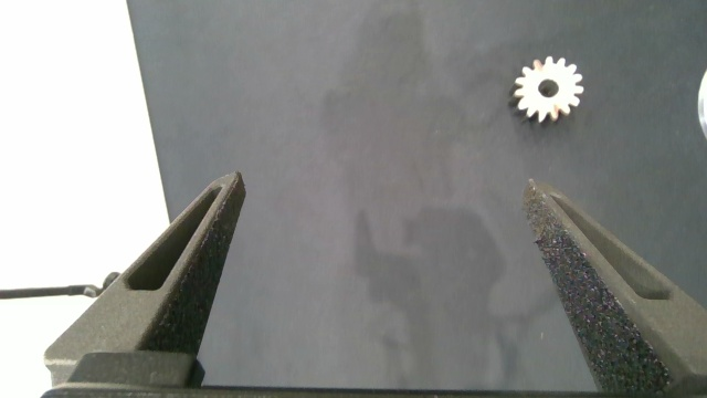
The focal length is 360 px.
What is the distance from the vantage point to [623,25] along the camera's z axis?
0.299 metres

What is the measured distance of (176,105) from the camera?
398 mm

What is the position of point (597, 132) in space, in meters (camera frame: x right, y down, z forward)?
(0.208, -0.057, 0.304)

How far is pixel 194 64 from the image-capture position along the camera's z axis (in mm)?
393

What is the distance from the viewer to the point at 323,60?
359 mm

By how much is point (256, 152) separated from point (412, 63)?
18.0cm

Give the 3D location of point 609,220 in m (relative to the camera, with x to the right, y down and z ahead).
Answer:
(0.218, 0.019, 0.302)

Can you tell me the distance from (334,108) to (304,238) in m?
0.133

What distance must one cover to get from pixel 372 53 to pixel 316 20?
0.229ft

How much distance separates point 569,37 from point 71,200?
56.5 centimetres

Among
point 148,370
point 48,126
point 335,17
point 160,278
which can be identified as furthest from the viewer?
point 48,126

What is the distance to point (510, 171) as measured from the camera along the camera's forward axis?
31.9 cm

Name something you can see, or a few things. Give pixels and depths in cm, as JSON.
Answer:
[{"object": "larger gear", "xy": [548, 90], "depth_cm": 29.0}]

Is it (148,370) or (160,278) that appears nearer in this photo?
(148,370)

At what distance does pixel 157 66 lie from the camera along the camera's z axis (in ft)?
1.325

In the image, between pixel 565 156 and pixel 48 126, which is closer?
pixel 565 156

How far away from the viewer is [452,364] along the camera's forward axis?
332 mm

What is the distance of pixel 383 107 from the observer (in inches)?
13.60
